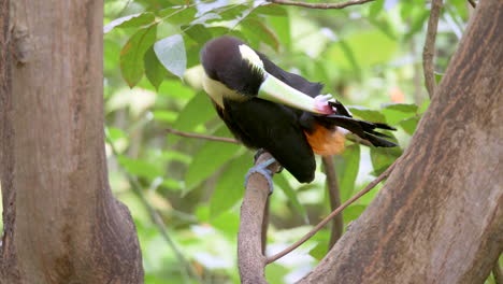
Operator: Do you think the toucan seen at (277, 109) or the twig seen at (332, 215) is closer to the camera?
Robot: The twig is closer.
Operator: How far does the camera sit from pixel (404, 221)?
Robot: Somewhere near 45 in.
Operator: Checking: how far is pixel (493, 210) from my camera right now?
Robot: Pixel (493, 210) sits about 44 in away.
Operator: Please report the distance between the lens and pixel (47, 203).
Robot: Around 44 in.
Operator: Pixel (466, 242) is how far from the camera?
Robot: It's roughly 44 in from the lens.
